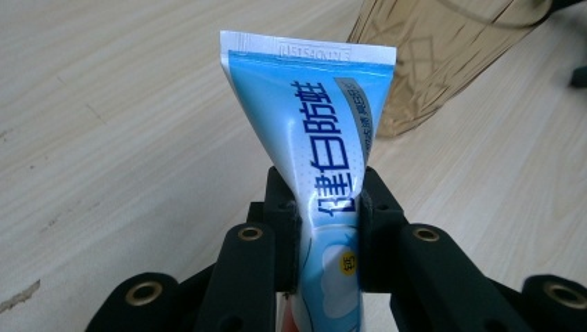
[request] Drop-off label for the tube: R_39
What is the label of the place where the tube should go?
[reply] The tube should go to R_39.
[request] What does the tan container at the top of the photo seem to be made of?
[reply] It seems to be made of a woven material such as wicker or bamboo strips.
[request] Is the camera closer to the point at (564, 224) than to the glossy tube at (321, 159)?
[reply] No
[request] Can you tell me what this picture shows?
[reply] It shows a blue and white tube squeezed between the black jaws of a gripper, with a tan woven-looking container behind it on a pale wood-grain surface.
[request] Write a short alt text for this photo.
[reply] A black gripper holds a blue and white tube with Chinese lettering above a pale wood-look surface.
